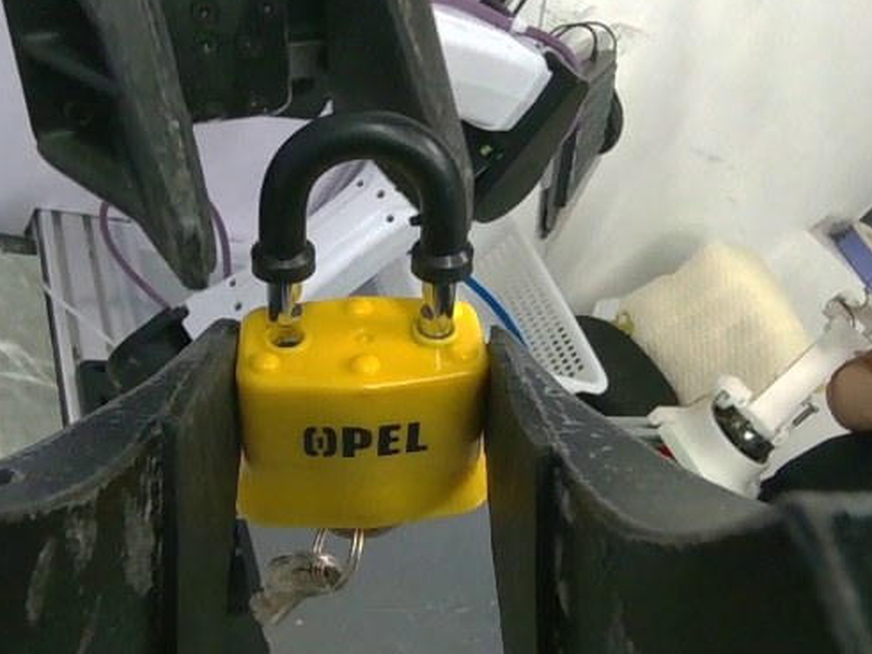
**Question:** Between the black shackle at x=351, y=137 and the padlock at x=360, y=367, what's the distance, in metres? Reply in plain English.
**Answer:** That's roughly 0.037 meters.

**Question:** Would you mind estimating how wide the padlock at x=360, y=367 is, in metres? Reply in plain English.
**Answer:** Roughly 0.041 meters.

